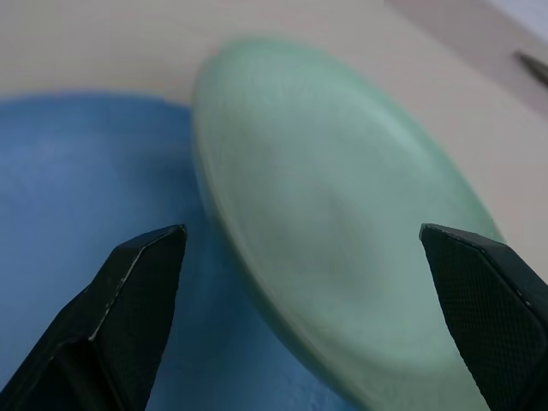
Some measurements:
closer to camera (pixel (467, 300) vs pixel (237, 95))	pixel (467, 300)
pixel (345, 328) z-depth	13.3 centimeters
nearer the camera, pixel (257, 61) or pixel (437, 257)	pixel (437, 257)
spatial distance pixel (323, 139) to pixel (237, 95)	5.3 centimeters
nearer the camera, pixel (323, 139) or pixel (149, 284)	pixel (149, 284)
